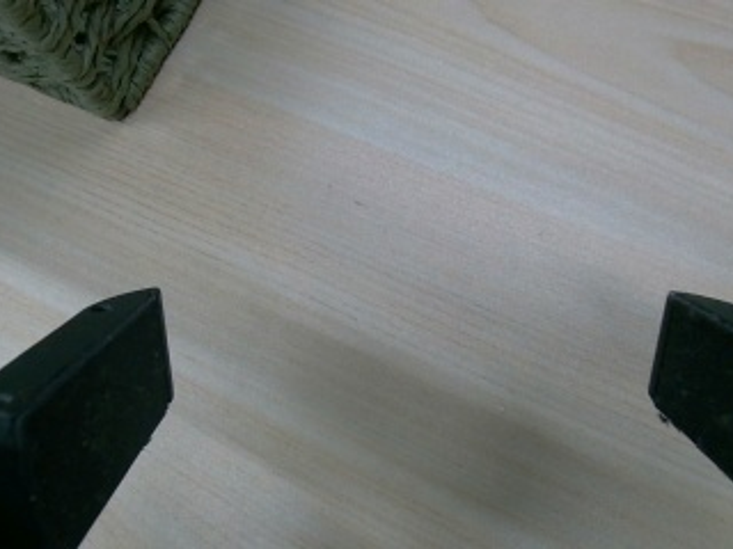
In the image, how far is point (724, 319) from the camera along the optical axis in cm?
7.8

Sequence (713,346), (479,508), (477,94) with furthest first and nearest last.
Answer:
(477,94) → (479,508) → (713,346)

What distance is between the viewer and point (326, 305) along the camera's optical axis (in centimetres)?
13.4

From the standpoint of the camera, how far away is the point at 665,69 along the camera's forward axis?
0.142m

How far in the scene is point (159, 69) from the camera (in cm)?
15.5

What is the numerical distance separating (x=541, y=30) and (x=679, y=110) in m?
0.046

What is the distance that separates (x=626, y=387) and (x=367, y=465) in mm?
68

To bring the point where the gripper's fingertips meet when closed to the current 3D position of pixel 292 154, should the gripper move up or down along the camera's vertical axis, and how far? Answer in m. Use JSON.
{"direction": "up", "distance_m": 0.044}

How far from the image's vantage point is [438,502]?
121 mm

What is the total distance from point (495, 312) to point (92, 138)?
130 millimetres

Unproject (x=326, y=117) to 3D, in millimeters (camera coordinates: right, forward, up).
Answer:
(-12, 147, 46)

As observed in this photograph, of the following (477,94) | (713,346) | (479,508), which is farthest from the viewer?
(477,94)

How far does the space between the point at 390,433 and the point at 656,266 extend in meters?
0.082

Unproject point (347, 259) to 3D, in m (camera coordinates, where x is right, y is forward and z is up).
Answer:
(-0.005, 0.136, 0.004)

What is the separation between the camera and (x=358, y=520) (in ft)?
0.398

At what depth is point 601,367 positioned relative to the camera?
12.5 cm

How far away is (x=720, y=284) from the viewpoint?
0.128 m

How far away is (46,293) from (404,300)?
10.1cm

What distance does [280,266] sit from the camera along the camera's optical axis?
13.7 centimetres

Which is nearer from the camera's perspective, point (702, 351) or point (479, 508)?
point (702, 351)

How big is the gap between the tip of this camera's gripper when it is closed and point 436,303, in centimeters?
2.2

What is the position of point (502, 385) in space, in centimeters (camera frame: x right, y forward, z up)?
(3.5, 12.6, -2.8)

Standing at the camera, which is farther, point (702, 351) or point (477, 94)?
point (477, 94)

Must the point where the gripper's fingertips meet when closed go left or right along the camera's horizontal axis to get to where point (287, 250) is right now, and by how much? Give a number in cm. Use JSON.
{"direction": "left", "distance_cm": 3.0}

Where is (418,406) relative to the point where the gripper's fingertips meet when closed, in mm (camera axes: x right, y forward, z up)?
(5, 14, -25)

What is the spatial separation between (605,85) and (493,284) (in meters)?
0.068
